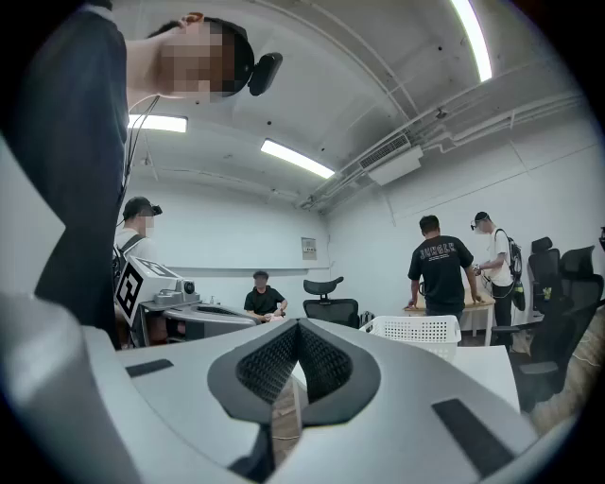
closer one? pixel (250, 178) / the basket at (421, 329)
The basket at (421, 329).
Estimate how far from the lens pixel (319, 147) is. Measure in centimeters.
Roughly 231.3 centimeters.
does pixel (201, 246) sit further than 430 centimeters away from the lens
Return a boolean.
False
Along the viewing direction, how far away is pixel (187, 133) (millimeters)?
Roughly 1521 millimeters.
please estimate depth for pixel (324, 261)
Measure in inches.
Roughly 152.5 inches.
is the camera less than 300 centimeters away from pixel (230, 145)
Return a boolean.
True
